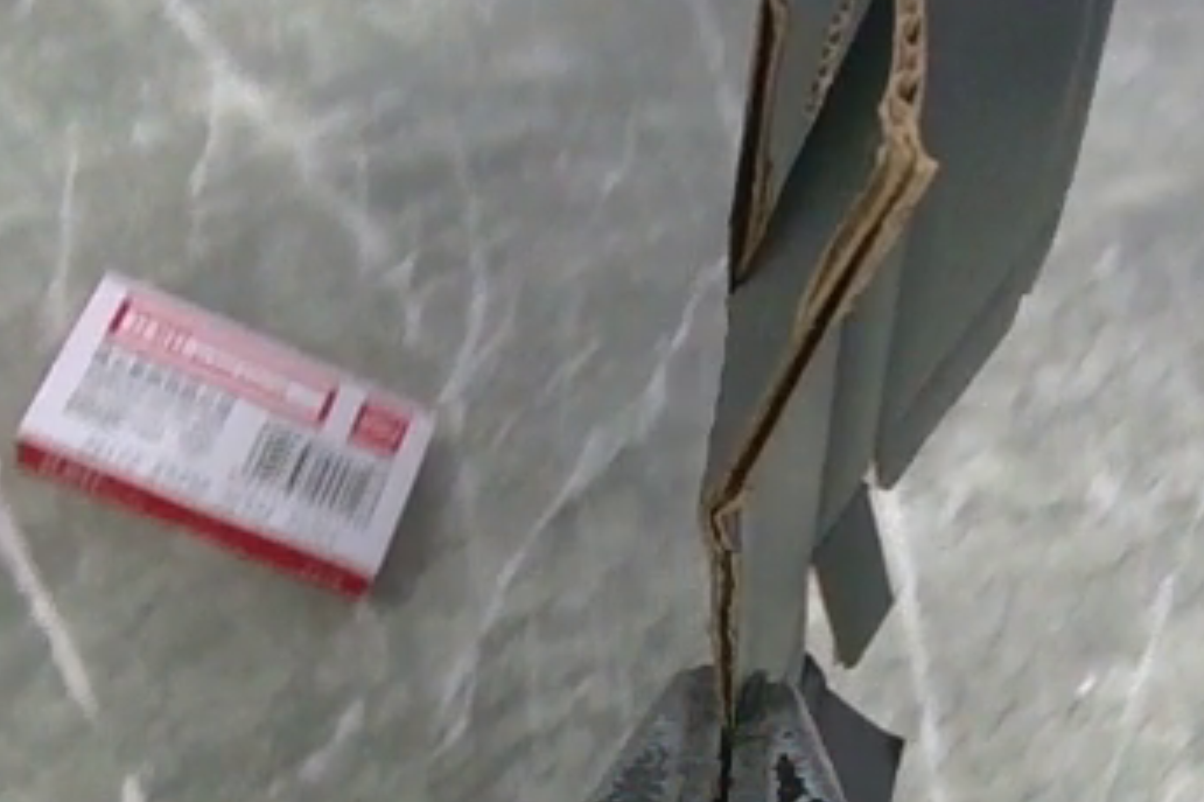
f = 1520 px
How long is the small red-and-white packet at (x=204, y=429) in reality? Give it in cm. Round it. I'd guess 7 cm.
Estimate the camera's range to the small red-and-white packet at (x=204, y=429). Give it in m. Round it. Close to 0.29 m.
